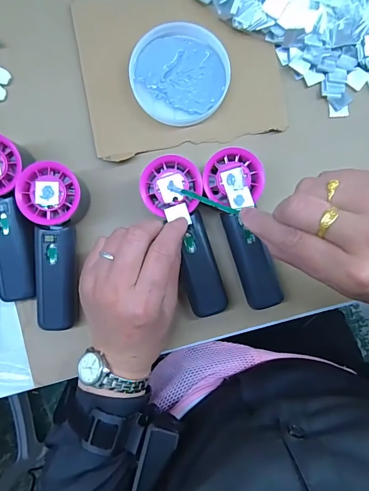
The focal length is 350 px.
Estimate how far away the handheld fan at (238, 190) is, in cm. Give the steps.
Endpoints: (229, 147), (254, 309)
Real size: about 15.6 cm
Size in pixels = sqrt((254 - 229)^2 + (309 - 147)^2) = 164 px
Distance = focal length * real size / size in pixels = 350 * 15.6 / 164 = 33.3 cm
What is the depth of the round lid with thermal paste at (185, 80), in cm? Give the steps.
Endpoints: (179, 21), (179, 126)
Real size: about 10.9 cm
Size in pixels = 126 - 21 = 105 px
Distance = focal length * real size / size in pixels = 350 * 10.9 / 105 = 36.3 cm
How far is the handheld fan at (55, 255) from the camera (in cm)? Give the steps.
Endpoints: (40, 161), (70, 328)
Real size: about 16.5 cm
Size in pixels = sqrt((70 - 40)^2 + (328 - 161)^2) = 170 px
Distance = focal length * real size / size in pixels = 350 * 16.5 / 170 = 34.0 cm
